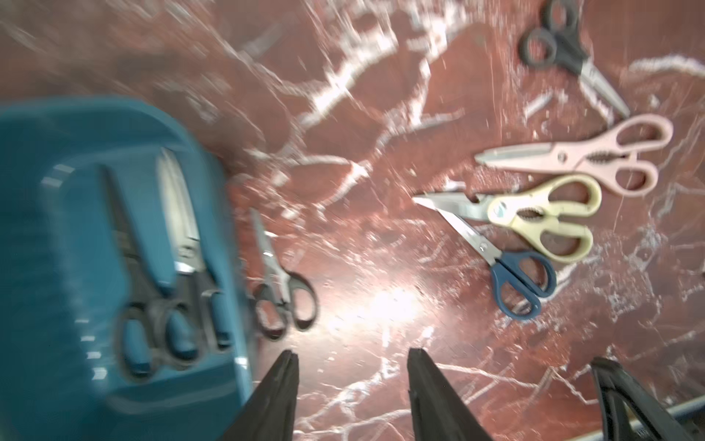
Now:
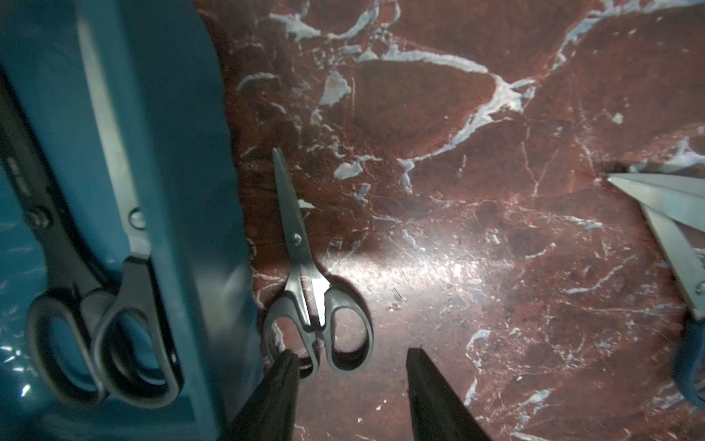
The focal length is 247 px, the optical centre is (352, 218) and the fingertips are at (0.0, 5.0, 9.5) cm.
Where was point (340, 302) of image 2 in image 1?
[296, 285]
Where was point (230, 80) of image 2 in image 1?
[227, 178]
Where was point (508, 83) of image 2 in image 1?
[358, 164]
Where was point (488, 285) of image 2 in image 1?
[376, 264]
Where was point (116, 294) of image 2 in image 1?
[169, 298]
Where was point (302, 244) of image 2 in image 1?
[272, 256]
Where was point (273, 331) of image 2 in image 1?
[258, 312]
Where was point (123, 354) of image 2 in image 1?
[169, 339]
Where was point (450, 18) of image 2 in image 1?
[326, 142]
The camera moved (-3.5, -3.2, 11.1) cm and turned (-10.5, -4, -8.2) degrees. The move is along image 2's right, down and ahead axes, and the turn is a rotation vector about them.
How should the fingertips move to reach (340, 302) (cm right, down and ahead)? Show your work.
In image 1: (296, 285)
Lens distortion: small
Without the rotation = (296, 285) rotated by (10.5, 4, 8.2) degrees = (310, 231)
Shift in y = 231 - 302 = -71 px
Pixels from centre = 231 - 218 = 13 px
Depth = (focal length * move down - pixels from centre * move ahead) / shift = (247 * (-3.2) - 13 * 11.1) / (-71) = (-790.4 - 144.3) / (-71) = -934.7 / (-71) = 13.2 cm
Right of the camera ~ -0.6 cm
Down from the camera ~ 4.2 cm
From the fingertips = (right, down, depth) - fingertips = (-0.6, 4.2, 13.2) - (0.0, 5.0, 9.5) = (-0.6, -0.8, 3.7) cm
Between the fingers? no
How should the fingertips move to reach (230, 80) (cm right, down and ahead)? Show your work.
In image 1: (227, 178)
Lens distortion: small, but non-square pixels can throw off triangulation
Depth ~ 10.1 cm
Right of the camera ~ -5.0 cm
Down from the camera ~ -5.3 cm
From the fingertips = (right, down, depth) - fingertips = (-5.0, -5.3, 10.1) - (0.0, 5.0, 9.5) = (-5.0, -10.3, 0.6) cm
Between the fingers? no
